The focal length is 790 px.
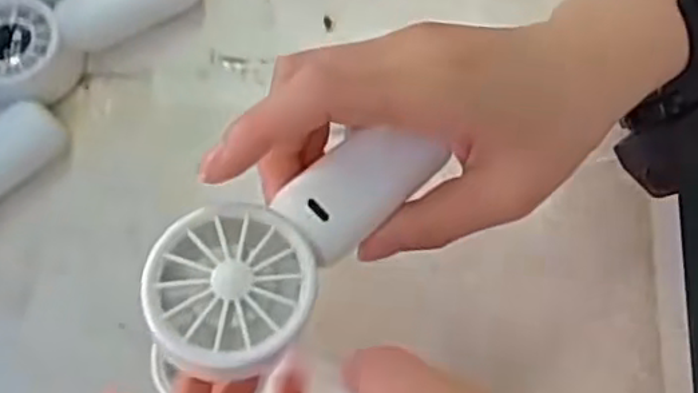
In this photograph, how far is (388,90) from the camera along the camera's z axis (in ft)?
0.78

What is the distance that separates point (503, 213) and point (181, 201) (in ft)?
0.62

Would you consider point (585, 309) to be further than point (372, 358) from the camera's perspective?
Yes

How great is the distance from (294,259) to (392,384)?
50mm

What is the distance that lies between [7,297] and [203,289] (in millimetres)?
198

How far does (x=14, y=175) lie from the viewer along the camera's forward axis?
1.347 feet

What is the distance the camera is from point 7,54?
1.326 ft

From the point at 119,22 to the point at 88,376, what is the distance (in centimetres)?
16.8

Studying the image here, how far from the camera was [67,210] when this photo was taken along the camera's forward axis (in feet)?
1.33

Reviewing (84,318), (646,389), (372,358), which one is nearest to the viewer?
(372,358)

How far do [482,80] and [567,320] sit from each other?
174 millimetres

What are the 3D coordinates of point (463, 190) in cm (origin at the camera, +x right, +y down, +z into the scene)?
(3.9, -0.2, 26.6)

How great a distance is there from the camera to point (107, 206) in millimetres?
405

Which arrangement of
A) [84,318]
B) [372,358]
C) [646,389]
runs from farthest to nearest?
[84,318] → [646,389] → [372,358]

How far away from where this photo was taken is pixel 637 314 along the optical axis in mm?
365

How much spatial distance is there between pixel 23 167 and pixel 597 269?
0.28m

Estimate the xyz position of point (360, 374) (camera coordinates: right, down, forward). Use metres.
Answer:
(0.005, 0.055, 0.258)

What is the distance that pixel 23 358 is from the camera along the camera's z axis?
400mm

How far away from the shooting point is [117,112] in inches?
16.52

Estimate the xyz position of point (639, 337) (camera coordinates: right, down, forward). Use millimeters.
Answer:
(136, 66, 360)

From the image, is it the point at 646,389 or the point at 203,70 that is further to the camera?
the point at 203,70

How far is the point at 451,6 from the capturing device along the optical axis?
1.356 ft
